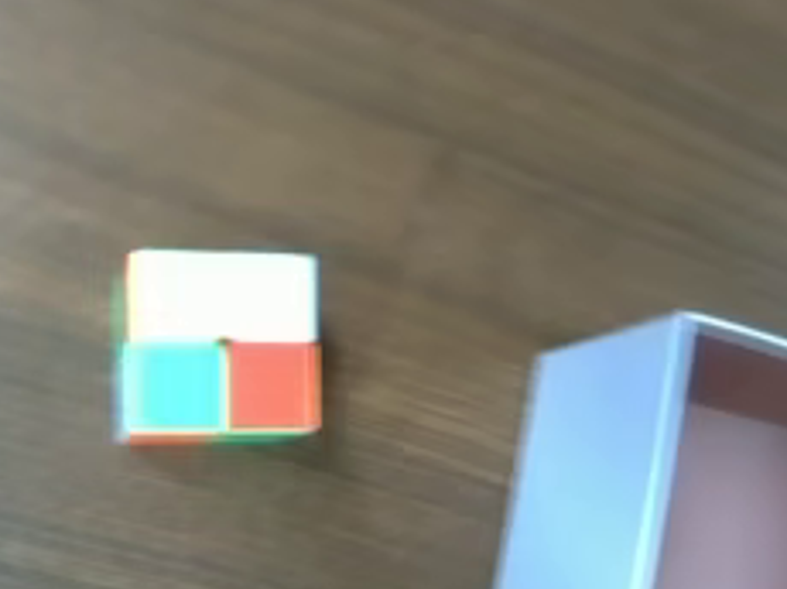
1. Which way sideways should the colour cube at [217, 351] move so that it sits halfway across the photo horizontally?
right
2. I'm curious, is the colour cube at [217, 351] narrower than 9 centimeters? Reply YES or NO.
YES
